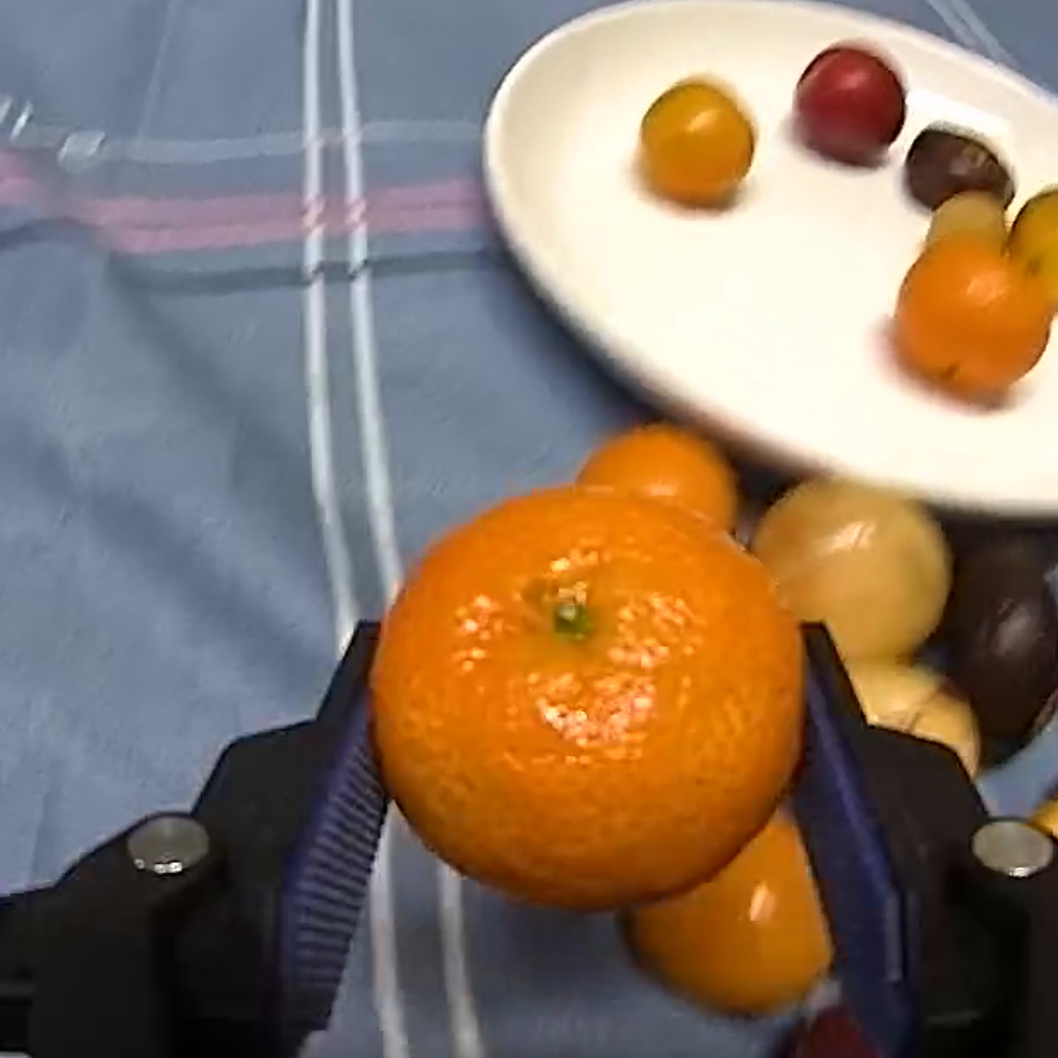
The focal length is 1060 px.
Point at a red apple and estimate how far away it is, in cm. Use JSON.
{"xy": [847, 96], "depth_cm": 35.6}
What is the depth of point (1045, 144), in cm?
38.5
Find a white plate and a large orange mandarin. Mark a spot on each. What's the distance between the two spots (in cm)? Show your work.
White plate: pixel (753, 314), depth ≈ 30.8 cm
Large orange mandarin: pixel (590, 678), depth ≈ 9.2 cm
Gap across the image ≈ 6.7 cm
Depth gap = 30.8 − 9.2 = 21.6 cm
Straight-line distance = √(gap across the image² + depth gap²) = √(6.7² + 21.6²) = 22.6 cm
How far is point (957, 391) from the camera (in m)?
0.30
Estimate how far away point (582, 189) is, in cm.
32.8
